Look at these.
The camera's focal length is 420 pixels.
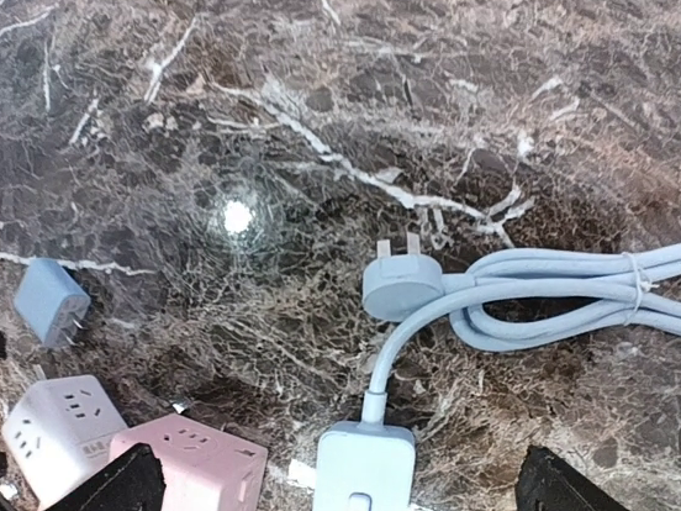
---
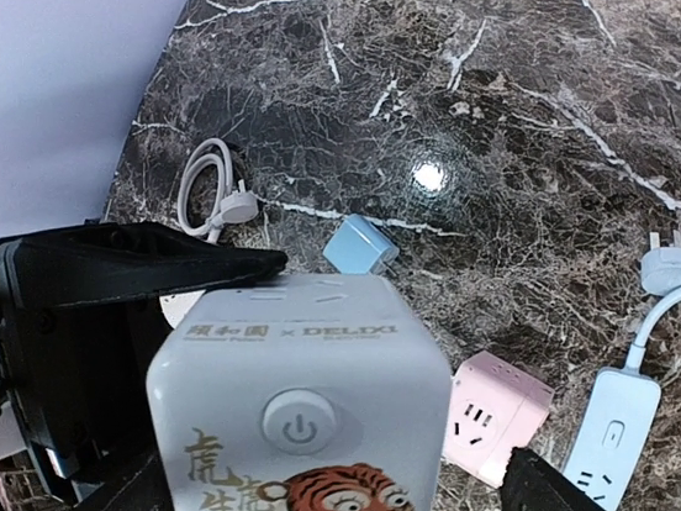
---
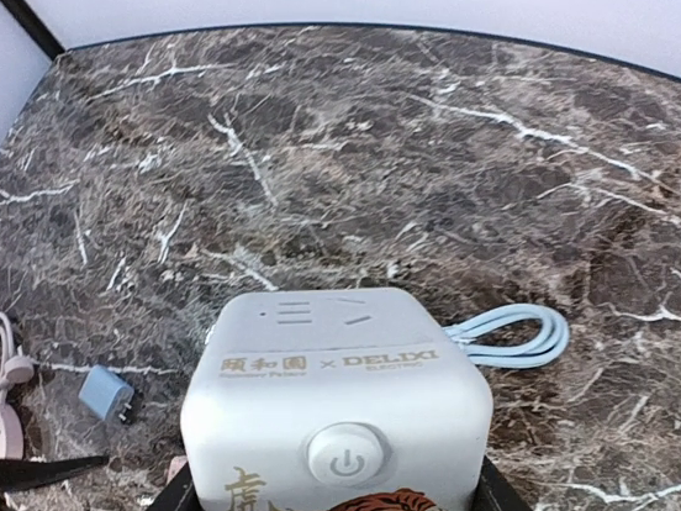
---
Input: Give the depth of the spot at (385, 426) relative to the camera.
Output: Looks like 3 inches.
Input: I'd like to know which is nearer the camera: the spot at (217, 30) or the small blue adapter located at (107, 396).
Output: The small blue adapter located at (107, 396) is closest.
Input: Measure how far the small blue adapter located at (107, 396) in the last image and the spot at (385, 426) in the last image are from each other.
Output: Roughly 14 inches in a straight line.
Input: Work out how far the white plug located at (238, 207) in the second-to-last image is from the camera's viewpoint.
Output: About 15 inches.
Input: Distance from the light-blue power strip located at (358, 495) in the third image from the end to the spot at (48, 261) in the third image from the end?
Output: My estimate is 9 inches.
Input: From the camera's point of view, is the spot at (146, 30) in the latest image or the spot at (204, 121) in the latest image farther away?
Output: I'd go with the spot at (146, 30) in the latest image.
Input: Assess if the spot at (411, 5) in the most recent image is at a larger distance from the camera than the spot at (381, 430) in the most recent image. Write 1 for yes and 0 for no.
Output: 1
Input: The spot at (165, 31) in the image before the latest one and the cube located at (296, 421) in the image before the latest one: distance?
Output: ~28 inches
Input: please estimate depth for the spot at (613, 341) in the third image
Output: Close to 12 inches.
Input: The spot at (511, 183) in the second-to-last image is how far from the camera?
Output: The camera is 11 inches from the spot at (511, 183) in the second-to-last image.
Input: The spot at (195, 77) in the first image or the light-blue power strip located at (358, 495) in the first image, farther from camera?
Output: the spot at (195, 77) in the first image
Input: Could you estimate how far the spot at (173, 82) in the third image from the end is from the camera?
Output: Looks like 10 inches.
